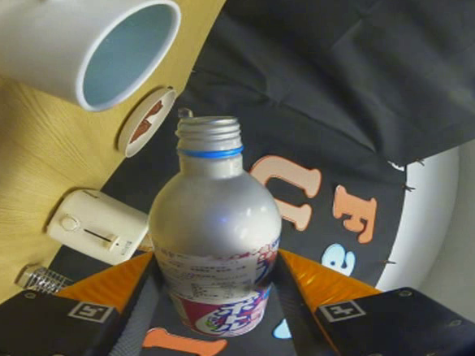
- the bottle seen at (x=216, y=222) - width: 60mm
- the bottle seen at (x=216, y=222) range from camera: 102mm
